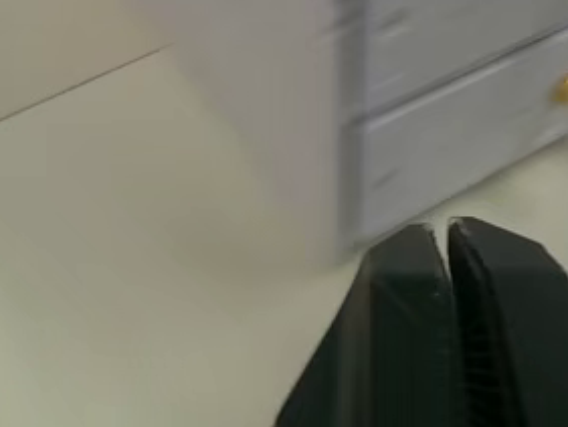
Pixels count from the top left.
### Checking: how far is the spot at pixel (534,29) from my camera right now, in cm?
19.7 cm

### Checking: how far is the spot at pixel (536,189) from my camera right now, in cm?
25.0 cm

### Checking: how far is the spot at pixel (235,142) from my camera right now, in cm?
26.6 cm

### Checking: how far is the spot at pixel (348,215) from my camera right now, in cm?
21.1 cm

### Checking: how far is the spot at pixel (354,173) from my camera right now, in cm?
19.9 cm

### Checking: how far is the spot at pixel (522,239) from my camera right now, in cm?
8.3 cm

